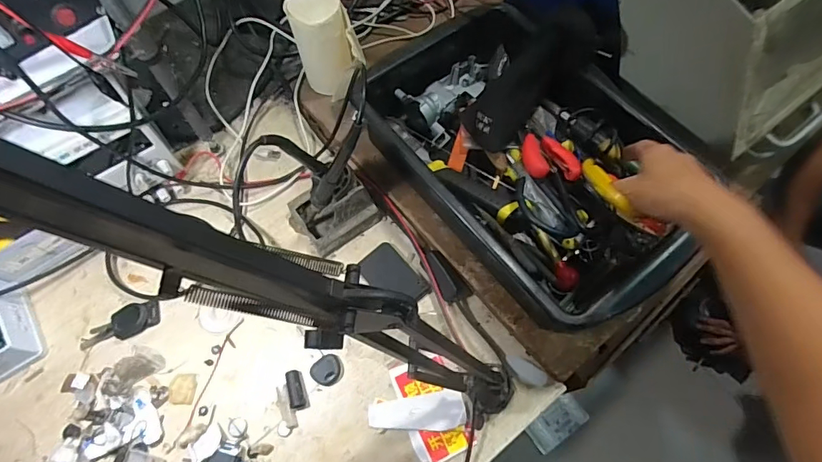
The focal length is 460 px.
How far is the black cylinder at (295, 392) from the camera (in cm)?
49.1
